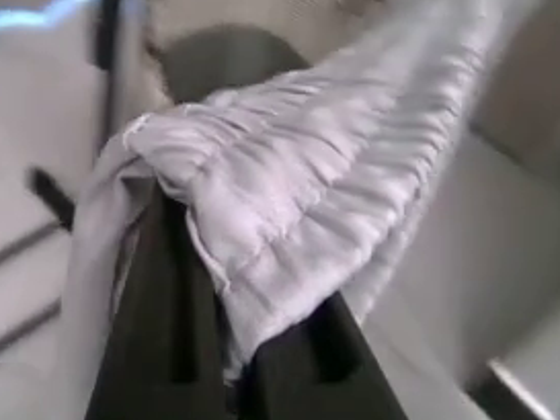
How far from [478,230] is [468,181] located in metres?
0.133

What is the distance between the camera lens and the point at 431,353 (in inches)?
48.75

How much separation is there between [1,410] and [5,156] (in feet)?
1.706

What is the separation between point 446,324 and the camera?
1.283m

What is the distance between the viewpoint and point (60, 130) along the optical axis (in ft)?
4.349

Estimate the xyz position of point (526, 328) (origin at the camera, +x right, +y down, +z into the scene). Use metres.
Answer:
(0.441, 0.218, 1.329)

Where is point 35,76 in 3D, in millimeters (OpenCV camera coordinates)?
(-541, -297, 1405)

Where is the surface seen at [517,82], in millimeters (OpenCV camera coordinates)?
(496, -273, 1527)

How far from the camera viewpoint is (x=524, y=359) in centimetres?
113.1

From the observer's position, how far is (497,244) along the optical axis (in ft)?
4.715

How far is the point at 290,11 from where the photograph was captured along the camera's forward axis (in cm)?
113.2

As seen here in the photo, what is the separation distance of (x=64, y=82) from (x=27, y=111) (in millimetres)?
121

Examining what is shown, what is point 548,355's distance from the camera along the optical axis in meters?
1.099

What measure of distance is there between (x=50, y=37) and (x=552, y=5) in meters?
1.068

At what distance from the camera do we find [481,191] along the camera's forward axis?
1.522 m

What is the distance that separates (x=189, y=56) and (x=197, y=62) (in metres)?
0.027

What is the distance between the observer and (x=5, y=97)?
1344 millimetres
